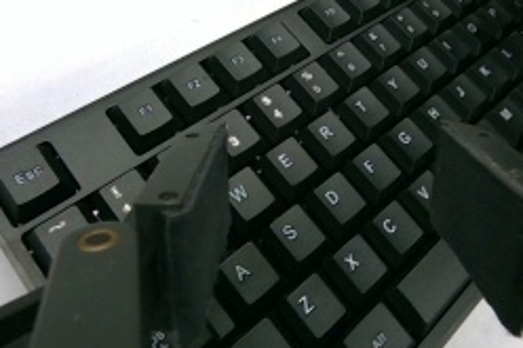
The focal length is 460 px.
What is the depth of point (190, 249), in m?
0.07
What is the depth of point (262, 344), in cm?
12.3
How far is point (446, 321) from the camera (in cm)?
14.2
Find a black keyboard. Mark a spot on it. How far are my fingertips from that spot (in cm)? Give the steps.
Where the fingertips would meet: at (334, 155), depth ≈ 11.4 cm
Black keyboard: at (433, 41), depth ≈ 19.5 cm
Forward = object depth − fingertip depth = 19.5 − 11.4 = 8.1 cm
Right of the fingertips ≈ 4.9 cm
Down from the fingertips ≈ -4.3 cm
Total distance = √(forward² + right² + down²) = √(8.1² + 4.9² + (-4.3)²) = 10.4 cm
